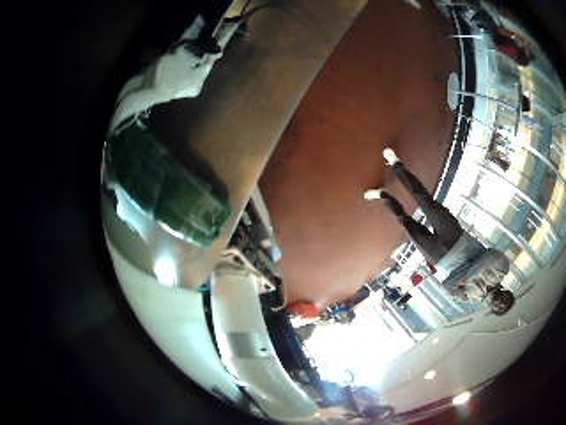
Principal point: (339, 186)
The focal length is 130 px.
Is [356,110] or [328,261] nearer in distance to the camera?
[356,110]

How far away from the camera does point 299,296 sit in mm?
1894

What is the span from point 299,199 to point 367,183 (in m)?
0.673

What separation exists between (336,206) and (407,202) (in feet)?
4.568

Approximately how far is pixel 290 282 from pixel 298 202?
4.507 feet

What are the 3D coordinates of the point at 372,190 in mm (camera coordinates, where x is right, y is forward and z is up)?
(352, 1412, -34)

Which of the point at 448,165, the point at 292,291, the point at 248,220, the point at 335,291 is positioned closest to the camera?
the point at 248,220

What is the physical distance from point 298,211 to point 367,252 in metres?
1.695

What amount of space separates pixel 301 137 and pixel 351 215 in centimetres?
97.2

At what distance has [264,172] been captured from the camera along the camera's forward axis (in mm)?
799

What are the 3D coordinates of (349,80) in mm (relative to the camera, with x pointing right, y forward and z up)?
(65, 755, 731)

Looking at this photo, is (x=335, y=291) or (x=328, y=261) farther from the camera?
(x=335, y=291)

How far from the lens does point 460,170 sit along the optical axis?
1846 millimetres

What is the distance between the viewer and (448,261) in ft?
2.075

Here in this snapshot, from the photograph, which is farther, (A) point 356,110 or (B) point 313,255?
(B) point 313,255

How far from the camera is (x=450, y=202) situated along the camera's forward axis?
2.141 metres

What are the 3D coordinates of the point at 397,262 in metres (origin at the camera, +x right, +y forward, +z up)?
(2.010, 4.043, -2.656)

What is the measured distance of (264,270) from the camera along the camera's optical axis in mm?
254

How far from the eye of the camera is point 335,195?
3.906 feet

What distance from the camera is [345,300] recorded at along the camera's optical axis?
353.1 cm

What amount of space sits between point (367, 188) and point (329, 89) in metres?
0.961

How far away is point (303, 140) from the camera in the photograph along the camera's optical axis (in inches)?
32.55

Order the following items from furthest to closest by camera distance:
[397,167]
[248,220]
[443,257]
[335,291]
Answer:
[335,291] → [397,167] → [443,257] → [248,220]
